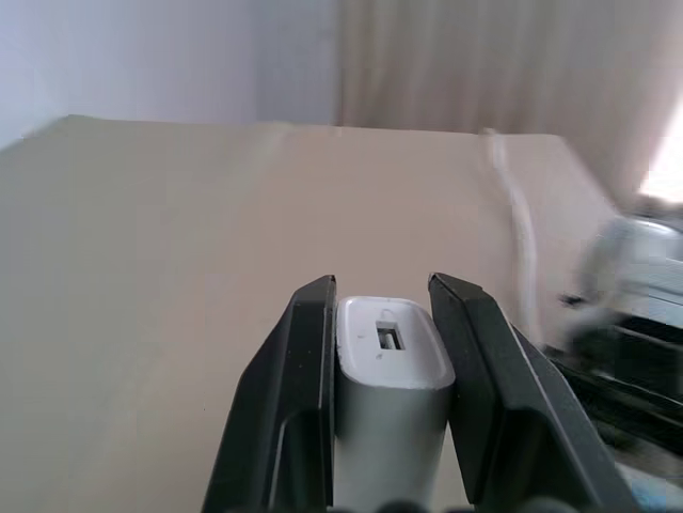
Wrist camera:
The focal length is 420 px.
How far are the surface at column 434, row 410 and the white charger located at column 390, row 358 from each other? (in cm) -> roughly 1.2 cm
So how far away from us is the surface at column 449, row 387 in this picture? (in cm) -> roughly 7.2 cm
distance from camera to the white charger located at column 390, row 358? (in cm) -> roughly 7.7 cm
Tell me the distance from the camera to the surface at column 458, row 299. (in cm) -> roughly 8.1 cm
